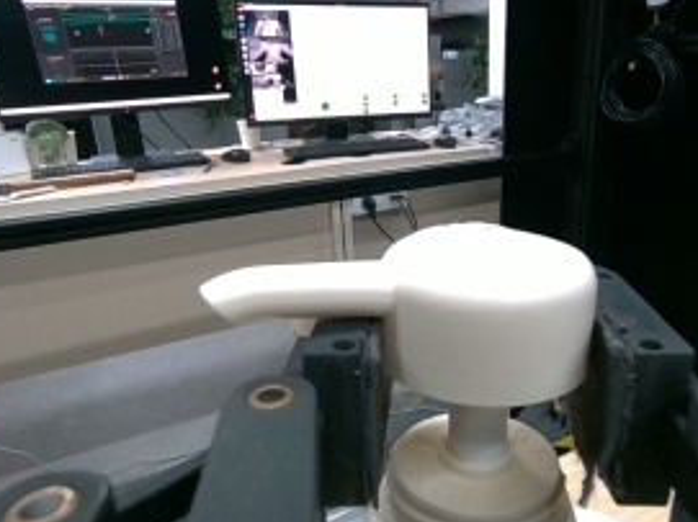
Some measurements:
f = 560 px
What's the depth of the threaded collar at [467, 502] in this frame? (in cm)
9

Now determine: point [683, 88] or point [191, 68], which is farther from the camera?
point [191, 68]

What's the length of the vector from the threaded collar at [467, 502] to point [191, 68]? (in cm)
186

In this photo, does point [284, 345] lie less than 400 centimetres from the point the shot was taken from?
yes

Would you say point [81, 127] lies more than 90 centimetres from where the camera is?
yes

Estimate how far from the lens point [482, 518] is. (in cm)
9

I need to know: is point [302, 47] over 400 centimetres from the camera?
no

What depth does the camera see point [238, 237] at? (in cm)
154

